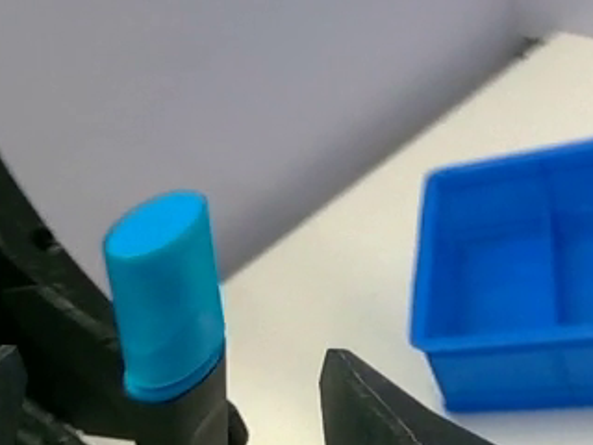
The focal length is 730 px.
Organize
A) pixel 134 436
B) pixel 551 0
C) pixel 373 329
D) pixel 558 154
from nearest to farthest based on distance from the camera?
pixel 134 436, pixel 558 154, pixel 373 329, pixel 551 0

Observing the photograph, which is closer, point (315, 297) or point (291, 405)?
point (291, 405)

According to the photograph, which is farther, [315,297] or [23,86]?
[315,297]

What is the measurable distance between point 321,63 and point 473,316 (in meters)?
0.330

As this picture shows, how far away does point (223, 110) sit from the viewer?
754 millimetres

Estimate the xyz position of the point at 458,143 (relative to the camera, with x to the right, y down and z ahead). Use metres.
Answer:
(0.169, -0.082, 0.809)

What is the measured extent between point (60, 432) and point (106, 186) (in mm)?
566

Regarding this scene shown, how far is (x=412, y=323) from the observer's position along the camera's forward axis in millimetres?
527

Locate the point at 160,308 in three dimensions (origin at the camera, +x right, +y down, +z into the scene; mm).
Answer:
(-26, 16, 134)

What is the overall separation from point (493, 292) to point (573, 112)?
0.820 feet

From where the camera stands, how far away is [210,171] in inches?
30.32

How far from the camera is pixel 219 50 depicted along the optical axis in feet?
2.392

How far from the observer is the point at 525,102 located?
82.0cm

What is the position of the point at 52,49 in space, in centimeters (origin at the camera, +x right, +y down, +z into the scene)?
(-21.7, -15.5, 63.6)

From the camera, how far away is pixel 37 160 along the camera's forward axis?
66.2 centimetres

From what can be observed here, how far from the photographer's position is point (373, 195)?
2.617 feet

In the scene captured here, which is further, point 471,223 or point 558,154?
point 471,223

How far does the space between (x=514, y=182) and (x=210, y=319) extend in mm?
529

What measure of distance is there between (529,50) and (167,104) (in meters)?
0.478

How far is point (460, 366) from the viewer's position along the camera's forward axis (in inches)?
20.38

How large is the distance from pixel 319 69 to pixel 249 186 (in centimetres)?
14.5

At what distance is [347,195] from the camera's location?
812 millimetres

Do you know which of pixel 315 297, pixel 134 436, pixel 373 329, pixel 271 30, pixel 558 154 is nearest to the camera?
pixel 134 436
